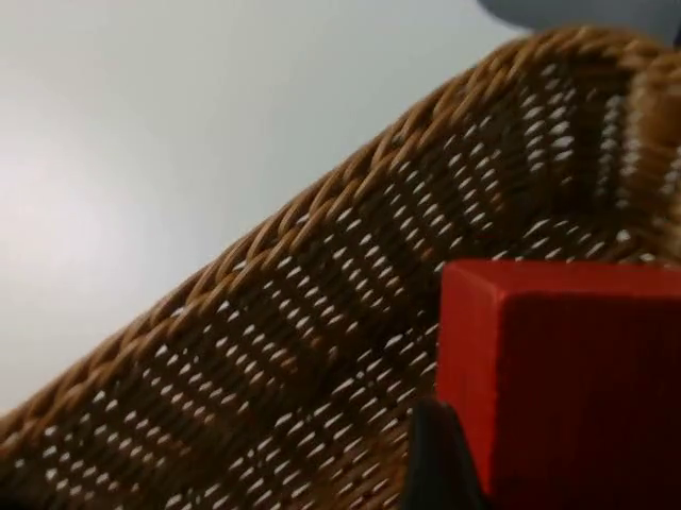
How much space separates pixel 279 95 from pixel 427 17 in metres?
0.122

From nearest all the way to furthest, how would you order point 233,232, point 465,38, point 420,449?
point 420,449 → point 233,232 → point 465,38

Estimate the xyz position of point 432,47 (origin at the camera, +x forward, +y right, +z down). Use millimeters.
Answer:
(454, 65, -158)

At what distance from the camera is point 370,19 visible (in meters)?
0.476

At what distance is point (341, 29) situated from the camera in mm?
476

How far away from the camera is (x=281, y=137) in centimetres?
43.3

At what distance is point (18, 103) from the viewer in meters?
0.487

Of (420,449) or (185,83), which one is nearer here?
(420,449)

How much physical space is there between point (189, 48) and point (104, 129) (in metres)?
0.090

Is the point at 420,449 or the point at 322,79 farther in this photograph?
the point at 322,79

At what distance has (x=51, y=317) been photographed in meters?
0.393

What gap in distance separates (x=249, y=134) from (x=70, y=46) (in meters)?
0.184

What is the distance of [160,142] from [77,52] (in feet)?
0.412

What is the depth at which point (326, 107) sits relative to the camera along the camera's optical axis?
441 millimetres

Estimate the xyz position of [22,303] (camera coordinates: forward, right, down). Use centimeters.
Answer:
(40.1, -19.4, 1.8)

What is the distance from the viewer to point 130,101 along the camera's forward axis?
471 millimetres

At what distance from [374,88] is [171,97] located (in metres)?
0.145

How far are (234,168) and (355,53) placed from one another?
12.4cm

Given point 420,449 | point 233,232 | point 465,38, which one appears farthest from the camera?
point 465,38

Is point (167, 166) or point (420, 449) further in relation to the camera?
point (167, 166)

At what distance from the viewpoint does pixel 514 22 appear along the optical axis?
1.516 ft

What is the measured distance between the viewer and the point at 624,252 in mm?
292

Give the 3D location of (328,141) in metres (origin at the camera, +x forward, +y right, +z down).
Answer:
(0.426, -0.007, -0.087)
